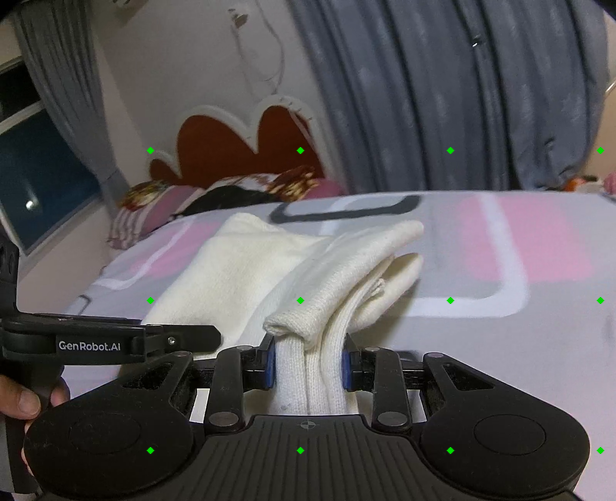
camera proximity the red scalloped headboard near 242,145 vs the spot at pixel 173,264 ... the spot at pixel 173,264
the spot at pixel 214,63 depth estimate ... 123.3 cm
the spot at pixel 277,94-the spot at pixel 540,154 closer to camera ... the spot at pixel 540,154
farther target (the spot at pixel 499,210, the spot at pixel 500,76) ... the spot at pixel 500,76
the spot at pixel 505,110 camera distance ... 81.5 cm
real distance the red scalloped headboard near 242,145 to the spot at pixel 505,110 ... 131.3 cm
